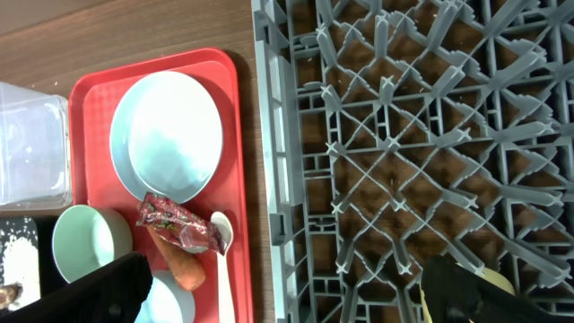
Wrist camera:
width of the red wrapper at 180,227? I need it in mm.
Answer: roughly 46 mm
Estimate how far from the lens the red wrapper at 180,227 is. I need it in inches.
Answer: The camera is 14.1 in from the red wrapper at 180,227.
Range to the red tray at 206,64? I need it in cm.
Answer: About 39.9 cm.
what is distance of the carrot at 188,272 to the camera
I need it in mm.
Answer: That's 367 mm.
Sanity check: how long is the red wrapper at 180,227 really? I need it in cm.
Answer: Somewhere around 12.1 cm.
